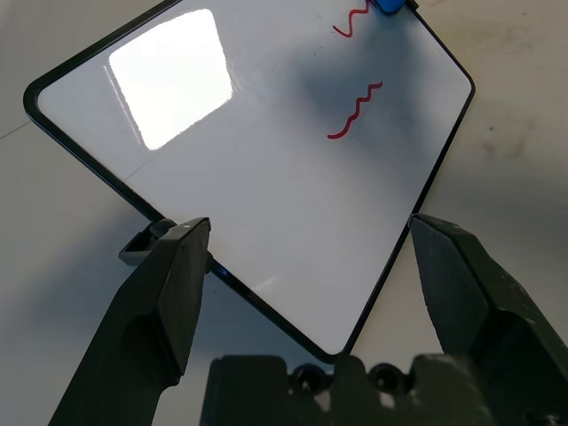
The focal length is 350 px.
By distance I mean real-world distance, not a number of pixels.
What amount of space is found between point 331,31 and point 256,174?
0.080 meters

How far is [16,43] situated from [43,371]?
198 millimetres

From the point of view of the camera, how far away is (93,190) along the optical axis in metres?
0.190

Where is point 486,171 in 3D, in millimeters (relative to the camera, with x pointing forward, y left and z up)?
(183, -106, 23)

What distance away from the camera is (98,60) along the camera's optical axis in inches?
3.91

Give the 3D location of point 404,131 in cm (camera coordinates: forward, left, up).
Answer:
(16.0, -5.5, 3.8)

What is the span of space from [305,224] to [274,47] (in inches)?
2.71

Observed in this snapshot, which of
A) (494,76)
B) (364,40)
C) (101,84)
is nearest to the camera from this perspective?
(101,84)

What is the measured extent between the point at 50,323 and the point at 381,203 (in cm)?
16.5

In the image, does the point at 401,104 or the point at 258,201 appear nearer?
the point at 258,201

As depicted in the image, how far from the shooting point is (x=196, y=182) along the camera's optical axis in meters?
0.105

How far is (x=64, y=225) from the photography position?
18.2cm

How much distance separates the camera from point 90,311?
17.4 centimetres

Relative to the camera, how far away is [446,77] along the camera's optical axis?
0.189 metres

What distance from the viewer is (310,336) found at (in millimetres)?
111

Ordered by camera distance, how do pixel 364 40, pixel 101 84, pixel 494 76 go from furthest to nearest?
pixel 494 76, pixel 364 40, pixel 101 84

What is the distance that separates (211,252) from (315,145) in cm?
5.7

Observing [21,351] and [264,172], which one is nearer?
[264,172]

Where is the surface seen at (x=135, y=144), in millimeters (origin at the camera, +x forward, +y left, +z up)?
(99, 42, 20)

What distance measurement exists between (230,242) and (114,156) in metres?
0.040

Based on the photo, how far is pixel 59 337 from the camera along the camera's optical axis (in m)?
0.168

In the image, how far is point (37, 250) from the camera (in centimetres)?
17.6

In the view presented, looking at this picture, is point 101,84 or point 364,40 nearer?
point 101,84
